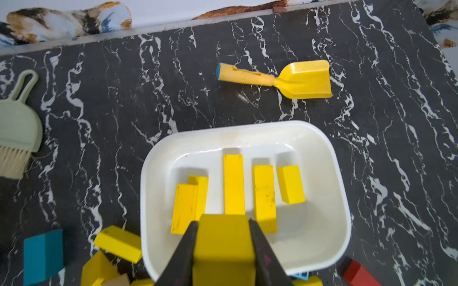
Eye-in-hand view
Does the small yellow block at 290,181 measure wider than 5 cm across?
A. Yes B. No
B.
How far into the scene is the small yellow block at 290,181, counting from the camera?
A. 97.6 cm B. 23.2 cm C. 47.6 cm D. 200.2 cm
B.
